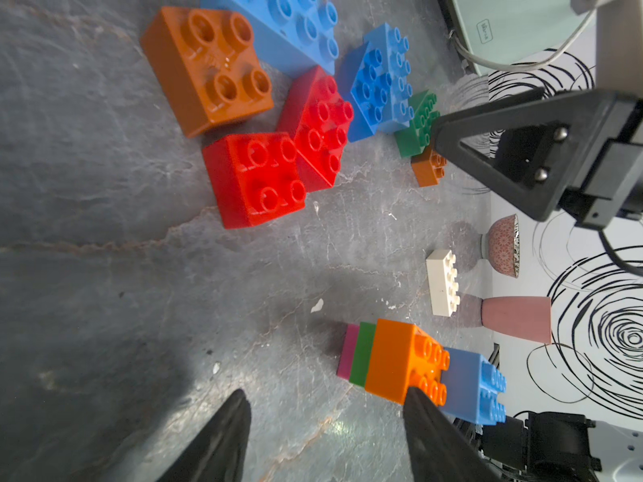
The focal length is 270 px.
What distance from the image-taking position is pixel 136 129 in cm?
9.0

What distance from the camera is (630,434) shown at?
0.312 metres

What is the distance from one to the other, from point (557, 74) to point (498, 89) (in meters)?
0.115

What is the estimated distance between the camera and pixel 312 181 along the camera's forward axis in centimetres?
14.1

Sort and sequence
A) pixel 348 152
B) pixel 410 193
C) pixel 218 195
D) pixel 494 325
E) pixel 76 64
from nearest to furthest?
pixel 76 64
pixel 218 195
pixel 348 152
pixel 410 193
pixel 494 325

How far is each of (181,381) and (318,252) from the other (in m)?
0.088

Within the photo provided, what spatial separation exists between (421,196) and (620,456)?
366mm

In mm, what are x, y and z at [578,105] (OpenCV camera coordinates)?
(130, -64, 135)

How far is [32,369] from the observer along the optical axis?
0.071 m

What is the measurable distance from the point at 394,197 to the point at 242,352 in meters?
0.177

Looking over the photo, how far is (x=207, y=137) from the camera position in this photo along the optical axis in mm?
109

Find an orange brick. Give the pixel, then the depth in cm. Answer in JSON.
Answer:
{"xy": [398, 358], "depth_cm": 12.1}

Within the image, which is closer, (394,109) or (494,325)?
(394,109)

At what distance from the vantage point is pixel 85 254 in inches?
3.13

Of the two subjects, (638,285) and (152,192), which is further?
(638,285)

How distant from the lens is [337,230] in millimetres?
174

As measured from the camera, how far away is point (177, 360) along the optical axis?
98 millimetres

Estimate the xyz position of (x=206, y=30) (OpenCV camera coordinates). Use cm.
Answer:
(-3.7, -6.4, 8.8)
